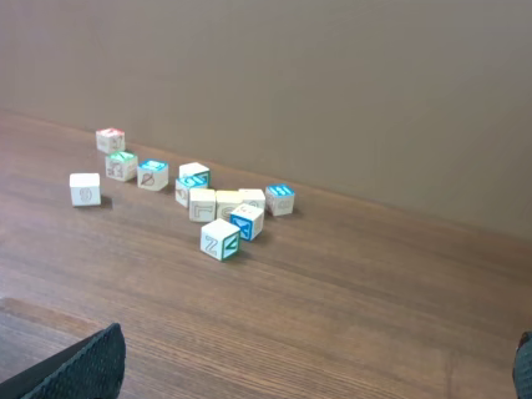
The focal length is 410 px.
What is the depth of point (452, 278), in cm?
48.0
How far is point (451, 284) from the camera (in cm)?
46.9
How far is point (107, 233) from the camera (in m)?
0.438
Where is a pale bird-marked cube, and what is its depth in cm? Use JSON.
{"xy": [219, 238], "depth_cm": 41.9}
